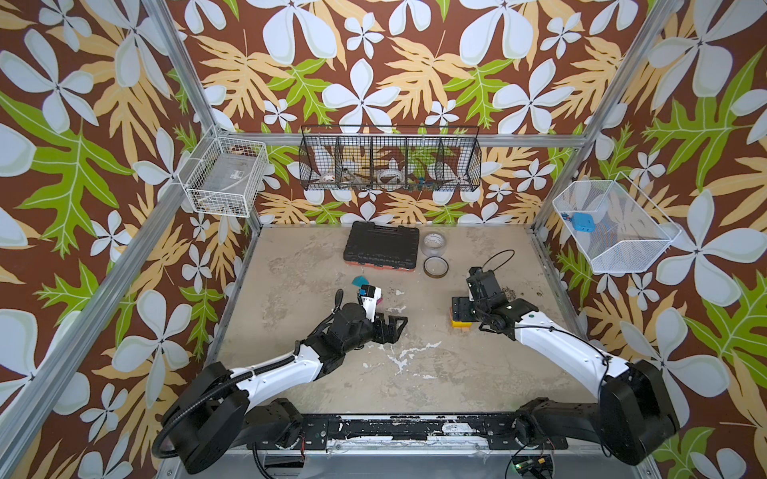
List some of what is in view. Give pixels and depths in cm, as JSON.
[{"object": "blue object in basket", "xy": [582, 222], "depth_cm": 87.3}, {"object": "clear tape roll", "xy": [434, 244], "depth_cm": 116.4}, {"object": "brown tape roll", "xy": [435, 267], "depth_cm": 109.3}, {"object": "black tool case", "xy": [393, 248], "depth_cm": 108.7}]
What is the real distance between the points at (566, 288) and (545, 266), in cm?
10.9
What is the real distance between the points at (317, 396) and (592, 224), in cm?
94.7
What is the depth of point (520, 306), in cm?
61.7
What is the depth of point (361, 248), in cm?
108.3
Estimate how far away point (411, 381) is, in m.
0.84
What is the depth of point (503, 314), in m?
0.61
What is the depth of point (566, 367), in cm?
50.4
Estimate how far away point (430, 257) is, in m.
1.11
